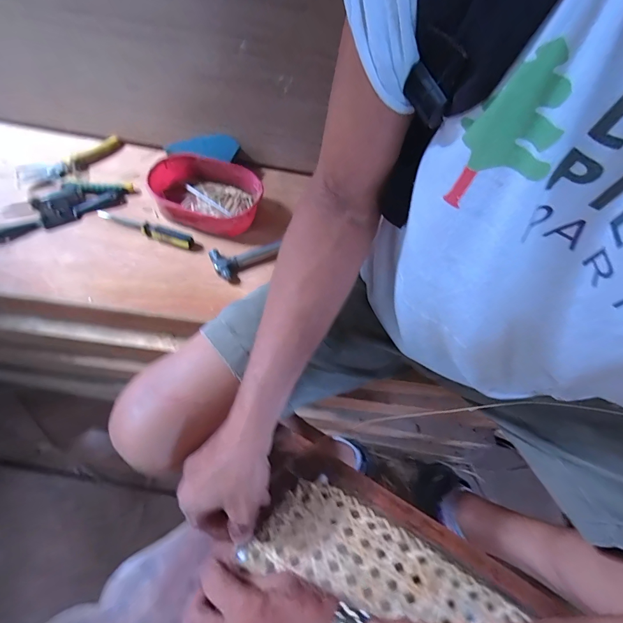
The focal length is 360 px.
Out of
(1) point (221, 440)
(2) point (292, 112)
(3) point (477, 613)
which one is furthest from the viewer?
(2) point (292, 112)

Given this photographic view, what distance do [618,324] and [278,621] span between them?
1.022ft

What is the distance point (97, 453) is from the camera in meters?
0.68

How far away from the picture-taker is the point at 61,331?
0.53 meters

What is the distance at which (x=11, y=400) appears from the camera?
68.2cm

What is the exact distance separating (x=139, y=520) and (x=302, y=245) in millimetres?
630

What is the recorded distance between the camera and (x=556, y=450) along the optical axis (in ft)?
1.45

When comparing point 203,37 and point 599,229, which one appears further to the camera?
point 203,37

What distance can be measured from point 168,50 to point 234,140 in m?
0.17

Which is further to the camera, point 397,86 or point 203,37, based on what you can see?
point 203,37

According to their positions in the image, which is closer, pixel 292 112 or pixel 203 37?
pixel 203 37

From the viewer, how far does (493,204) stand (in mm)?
203

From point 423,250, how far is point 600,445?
1.095ft

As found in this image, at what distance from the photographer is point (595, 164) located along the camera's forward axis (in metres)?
0.17

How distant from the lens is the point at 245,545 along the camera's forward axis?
1.217 ft

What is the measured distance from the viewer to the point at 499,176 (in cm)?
19.1

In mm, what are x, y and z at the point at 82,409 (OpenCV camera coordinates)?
(-484, 204, 722)

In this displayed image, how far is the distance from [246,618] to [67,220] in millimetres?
576

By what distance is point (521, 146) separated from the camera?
176 millimetres

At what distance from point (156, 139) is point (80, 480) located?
0.66m

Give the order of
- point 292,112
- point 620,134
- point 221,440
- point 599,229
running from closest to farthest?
point 620,134
point 599,229
point 221,440
point 292,112

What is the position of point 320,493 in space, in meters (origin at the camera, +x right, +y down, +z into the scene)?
(0.007, 0.195, 0.401)

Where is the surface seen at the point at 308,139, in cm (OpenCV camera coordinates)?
(-0.8, -31.5, 63.3)
